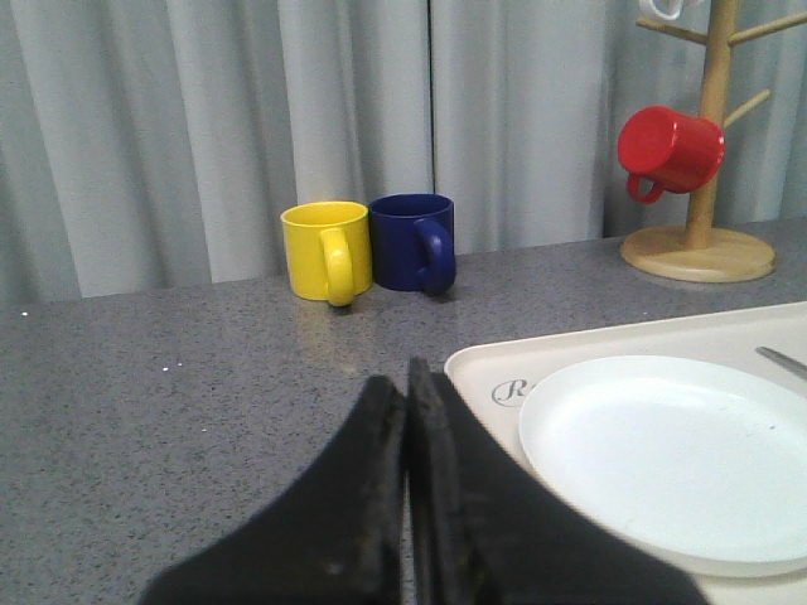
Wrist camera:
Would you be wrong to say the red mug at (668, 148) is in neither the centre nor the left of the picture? No
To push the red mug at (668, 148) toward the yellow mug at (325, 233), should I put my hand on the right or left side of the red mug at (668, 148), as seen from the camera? Right
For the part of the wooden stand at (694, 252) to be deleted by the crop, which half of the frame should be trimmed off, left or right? Right
